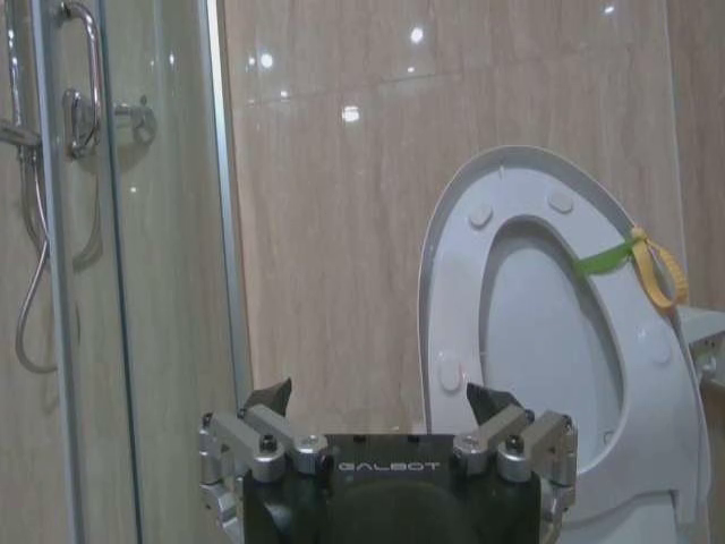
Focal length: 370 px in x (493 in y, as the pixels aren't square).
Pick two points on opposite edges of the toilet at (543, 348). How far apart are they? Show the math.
Real size ≈ 35.6 cm
Opposite edges: (421, 359), (681, 337)
Size in pixels = √((681 − 421)² + (359 − 337)²) = 261 px
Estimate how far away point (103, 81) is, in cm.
48.3
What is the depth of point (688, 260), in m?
0.820
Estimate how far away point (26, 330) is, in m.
0.887
